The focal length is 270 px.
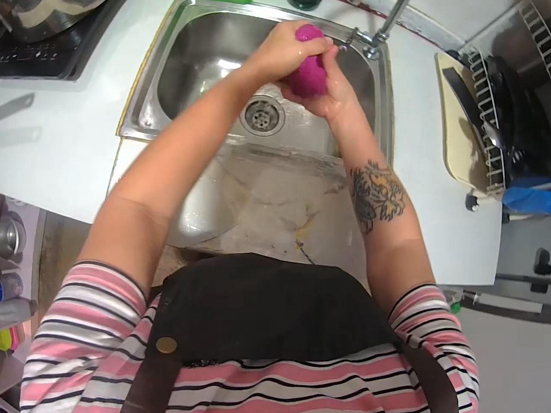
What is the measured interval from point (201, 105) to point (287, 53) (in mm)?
117

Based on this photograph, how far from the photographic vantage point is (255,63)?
0.268 meters

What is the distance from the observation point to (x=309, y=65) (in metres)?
0.294

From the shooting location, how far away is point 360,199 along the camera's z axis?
1.112ft

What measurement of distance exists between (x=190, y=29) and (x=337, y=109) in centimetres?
31.9

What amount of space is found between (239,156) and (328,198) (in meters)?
0.153

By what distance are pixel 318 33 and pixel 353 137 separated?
0.144 m

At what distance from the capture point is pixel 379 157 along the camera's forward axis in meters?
0.333

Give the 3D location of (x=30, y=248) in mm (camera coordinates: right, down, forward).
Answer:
(-1260, 243, 920)

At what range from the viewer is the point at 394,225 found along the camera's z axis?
1.004 ft

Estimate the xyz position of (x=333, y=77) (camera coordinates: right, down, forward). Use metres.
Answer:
(0.083, -0.172, 0.321)

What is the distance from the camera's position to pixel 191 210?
366 mm

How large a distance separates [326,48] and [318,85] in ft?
0.186

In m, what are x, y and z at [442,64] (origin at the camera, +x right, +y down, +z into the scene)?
(0.422, -0.331, 0.479)

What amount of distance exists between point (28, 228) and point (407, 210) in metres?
1.606

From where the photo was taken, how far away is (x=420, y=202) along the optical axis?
0.464m

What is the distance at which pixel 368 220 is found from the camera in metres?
0.330

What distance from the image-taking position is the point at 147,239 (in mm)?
218
